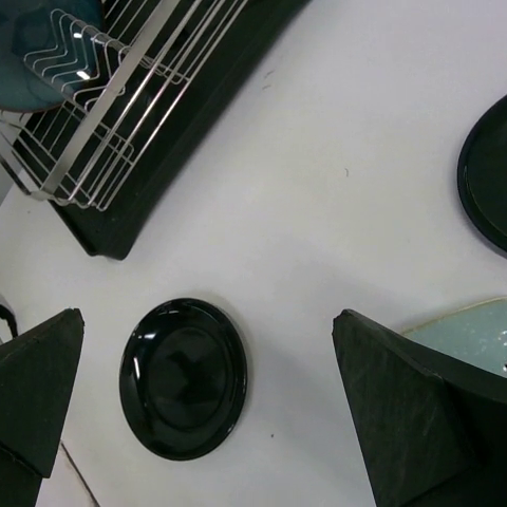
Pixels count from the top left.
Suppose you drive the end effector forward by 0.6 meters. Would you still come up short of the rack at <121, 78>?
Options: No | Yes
No
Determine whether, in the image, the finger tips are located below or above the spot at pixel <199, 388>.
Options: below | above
above
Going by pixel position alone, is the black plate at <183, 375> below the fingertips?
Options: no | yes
yes
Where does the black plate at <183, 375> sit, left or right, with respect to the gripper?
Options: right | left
left
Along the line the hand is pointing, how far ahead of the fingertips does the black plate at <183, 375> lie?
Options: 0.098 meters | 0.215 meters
0.098 meters
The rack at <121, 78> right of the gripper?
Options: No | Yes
No
